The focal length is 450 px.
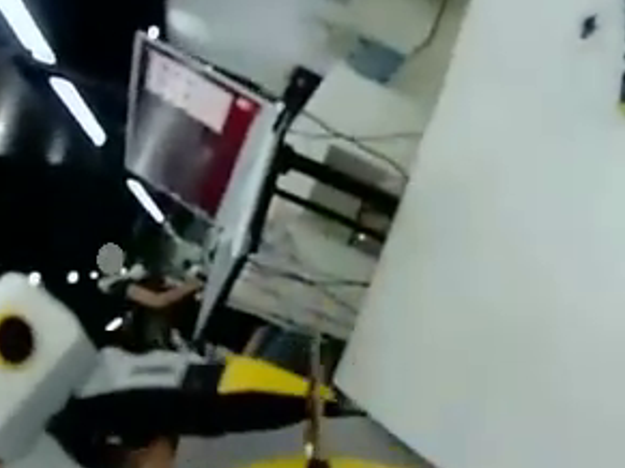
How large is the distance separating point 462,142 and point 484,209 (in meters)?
0.123

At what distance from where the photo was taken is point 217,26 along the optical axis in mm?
4053

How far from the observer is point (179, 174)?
2.624ft

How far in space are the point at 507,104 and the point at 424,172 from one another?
156mm

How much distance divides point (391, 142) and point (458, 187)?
1.660 m

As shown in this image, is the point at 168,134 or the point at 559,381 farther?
the point at 168,134

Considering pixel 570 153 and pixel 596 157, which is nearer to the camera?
pixel 596 157

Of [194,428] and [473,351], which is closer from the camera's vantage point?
[194,428]

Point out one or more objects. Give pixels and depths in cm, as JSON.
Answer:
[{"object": "monitor", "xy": [196, 123], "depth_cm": 68.1}]

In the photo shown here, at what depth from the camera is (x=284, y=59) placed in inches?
165.06

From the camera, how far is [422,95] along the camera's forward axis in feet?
9.868

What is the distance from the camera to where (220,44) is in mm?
4250

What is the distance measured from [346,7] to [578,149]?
374.0 cm

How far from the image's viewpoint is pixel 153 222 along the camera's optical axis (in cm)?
540.4

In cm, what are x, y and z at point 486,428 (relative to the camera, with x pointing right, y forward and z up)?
(11.0, 25.1, -12.2)

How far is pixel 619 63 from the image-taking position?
25.2 cm

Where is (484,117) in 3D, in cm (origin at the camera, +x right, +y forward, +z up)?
(17.9, 43.8, 12.5)

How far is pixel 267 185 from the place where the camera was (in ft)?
1.758
